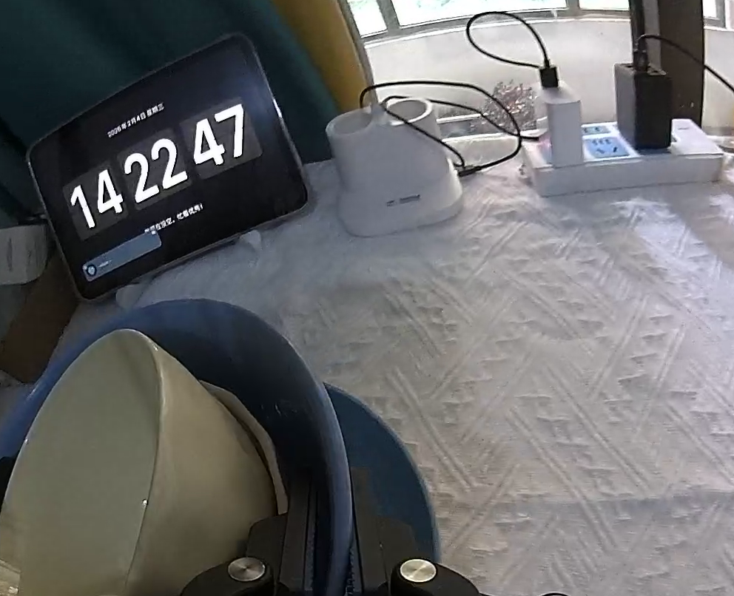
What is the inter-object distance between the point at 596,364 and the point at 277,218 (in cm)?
28.1

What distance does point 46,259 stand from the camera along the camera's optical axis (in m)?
0.37

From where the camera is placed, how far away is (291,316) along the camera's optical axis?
0.32m

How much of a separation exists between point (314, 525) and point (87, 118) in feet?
1.40

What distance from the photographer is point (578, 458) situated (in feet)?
0.66

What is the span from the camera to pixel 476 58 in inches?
62.35

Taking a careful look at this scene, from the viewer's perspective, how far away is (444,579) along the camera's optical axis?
0.228 feet

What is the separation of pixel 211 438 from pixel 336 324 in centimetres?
20.4

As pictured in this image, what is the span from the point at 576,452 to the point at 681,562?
81 millimetres

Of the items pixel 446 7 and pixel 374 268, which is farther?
pixel 446 7

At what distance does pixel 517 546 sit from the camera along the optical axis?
0.587 feet

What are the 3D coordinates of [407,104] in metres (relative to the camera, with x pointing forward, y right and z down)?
(0.366, 0.037, -0.167)

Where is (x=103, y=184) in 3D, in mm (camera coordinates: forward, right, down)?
(366, -241, -114)

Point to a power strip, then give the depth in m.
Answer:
(627,162), 0.315 m

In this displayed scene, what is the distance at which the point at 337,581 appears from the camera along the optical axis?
78 mm

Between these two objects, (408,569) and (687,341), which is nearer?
(408,569)

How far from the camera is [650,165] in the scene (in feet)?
1.02
